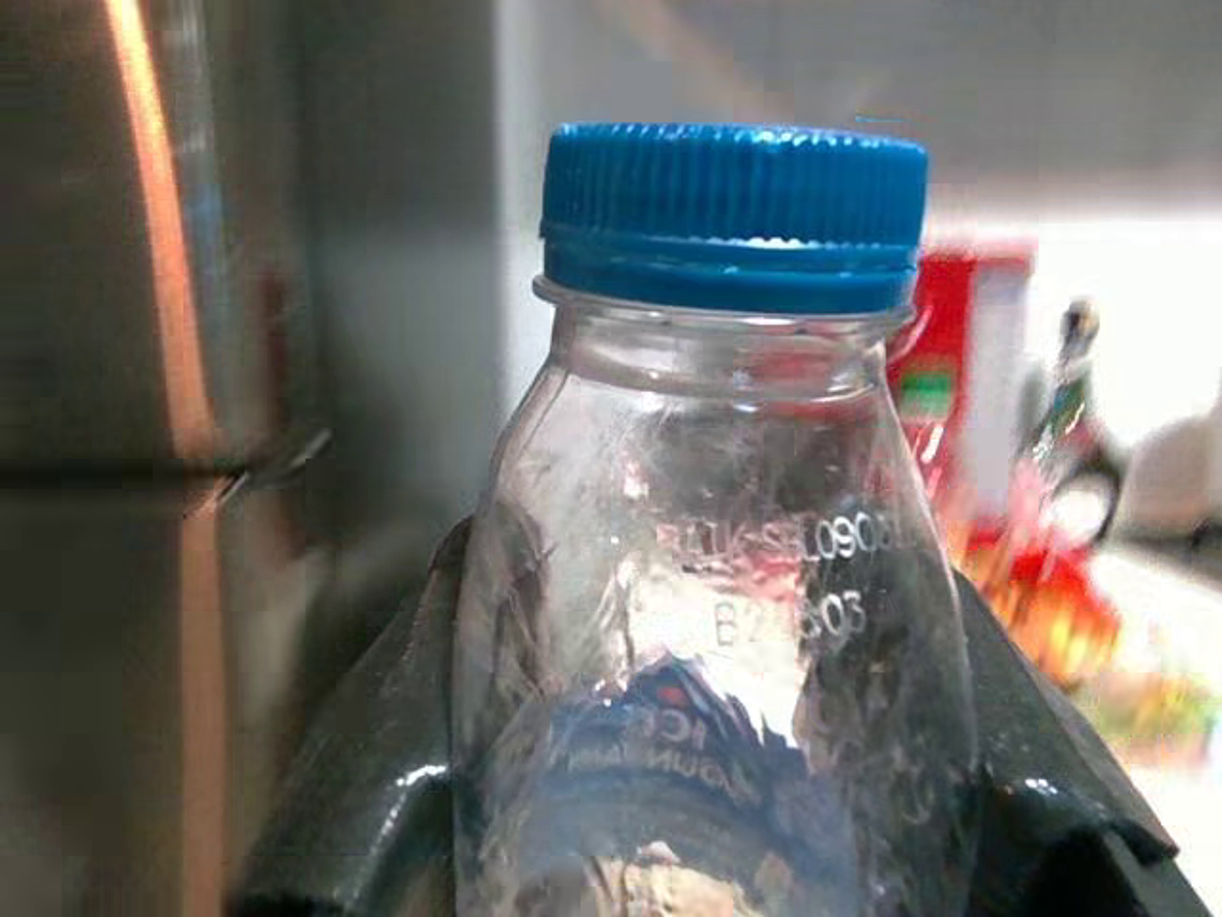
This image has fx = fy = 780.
1. Looking at this picture, how long is the blue cap (centimeters)? A rough figure will do. Just the number.
3
2. Tell me the distance from the viewpoint to the blue cap. Give it in centimeters. A rough figure will do. Just the number.
6
